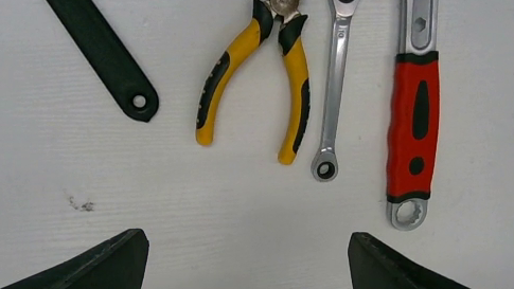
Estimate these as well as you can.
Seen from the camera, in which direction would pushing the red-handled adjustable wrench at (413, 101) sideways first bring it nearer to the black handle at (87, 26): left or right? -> left
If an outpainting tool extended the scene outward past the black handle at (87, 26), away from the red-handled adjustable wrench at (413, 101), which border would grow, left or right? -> left
